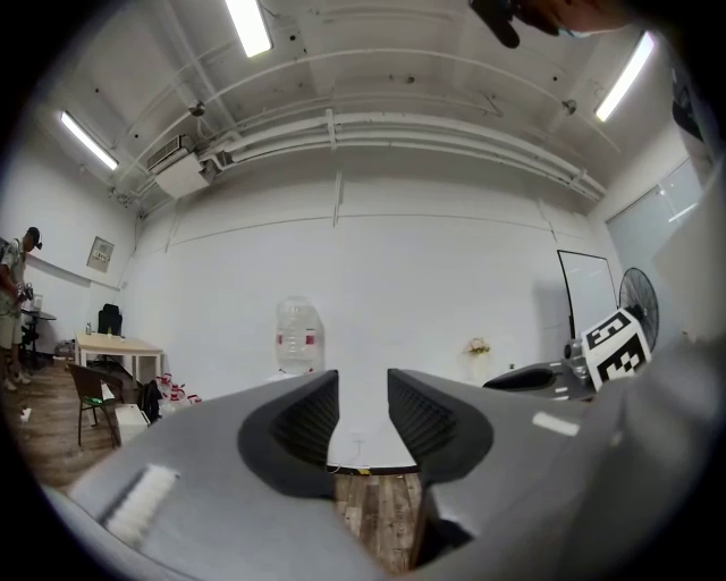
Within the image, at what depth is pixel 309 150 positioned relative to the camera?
1.807 m

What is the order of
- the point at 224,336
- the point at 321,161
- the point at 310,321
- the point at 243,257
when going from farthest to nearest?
the point at 321,161 → the point at 243,257 → the point at 224,336 → the point at 310,321

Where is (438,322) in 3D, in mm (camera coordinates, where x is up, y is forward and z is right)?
(-247, 1178, 531)

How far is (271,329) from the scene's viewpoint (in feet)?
3.987

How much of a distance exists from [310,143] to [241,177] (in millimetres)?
1319

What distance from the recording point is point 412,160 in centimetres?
165.0

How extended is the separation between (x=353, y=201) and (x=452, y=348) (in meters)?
1.520

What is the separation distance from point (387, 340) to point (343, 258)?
0.725 metres

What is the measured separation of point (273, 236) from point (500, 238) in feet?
7.059

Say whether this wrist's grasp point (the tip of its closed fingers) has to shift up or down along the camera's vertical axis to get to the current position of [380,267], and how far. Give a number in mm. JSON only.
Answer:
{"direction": "up", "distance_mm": 225}

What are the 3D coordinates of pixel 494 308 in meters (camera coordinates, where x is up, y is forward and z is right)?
(-0.153, 1.181, 1.033)

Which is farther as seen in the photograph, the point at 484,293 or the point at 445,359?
the point at 484,293

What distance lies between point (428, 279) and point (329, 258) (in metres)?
0.802

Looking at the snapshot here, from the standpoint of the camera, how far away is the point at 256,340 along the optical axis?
1.194 meters

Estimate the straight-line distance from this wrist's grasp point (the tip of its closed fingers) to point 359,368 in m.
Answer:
1.129

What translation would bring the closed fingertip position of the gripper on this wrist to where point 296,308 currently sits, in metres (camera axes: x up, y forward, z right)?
(-0.064, 0.901, -0.437)

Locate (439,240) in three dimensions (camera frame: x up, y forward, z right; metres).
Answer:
(0.420, 1.355, 0.628)

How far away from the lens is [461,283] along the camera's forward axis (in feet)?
4.096

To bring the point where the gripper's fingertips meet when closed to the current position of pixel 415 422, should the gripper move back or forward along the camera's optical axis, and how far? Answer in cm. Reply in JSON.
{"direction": "back", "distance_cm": 3.1}

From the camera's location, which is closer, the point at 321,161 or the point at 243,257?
the point at 243,257

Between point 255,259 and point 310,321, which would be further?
point 255,259

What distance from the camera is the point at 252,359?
45.50 inches

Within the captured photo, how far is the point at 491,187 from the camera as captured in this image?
59.88 inches

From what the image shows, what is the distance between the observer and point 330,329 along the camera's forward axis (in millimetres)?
1203

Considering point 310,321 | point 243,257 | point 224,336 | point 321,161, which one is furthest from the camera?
point 321,161

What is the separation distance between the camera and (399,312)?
1.212 meters

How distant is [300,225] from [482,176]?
7.008ft
